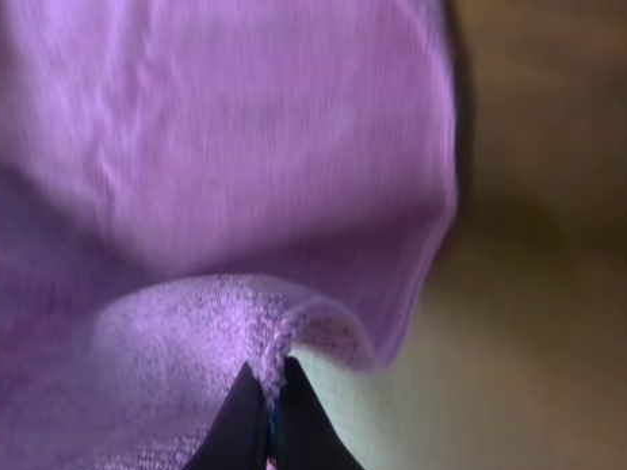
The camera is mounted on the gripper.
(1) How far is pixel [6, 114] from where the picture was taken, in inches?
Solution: 9.2 inches
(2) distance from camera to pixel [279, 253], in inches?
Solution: 7.2 inches
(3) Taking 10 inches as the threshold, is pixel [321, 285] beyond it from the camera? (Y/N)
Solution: N
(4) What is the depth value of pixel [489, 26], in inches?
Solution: 6.4 inches
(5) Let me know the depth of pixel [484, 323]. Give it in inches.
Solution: 6.3 inches
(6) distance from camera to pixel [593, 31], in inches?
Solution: 6.0 inches
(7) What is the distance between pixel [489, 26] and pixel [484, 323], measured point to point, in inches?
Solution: 4.1 inches
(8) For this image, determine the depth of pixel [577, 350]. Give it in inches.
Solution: 6.0 inches
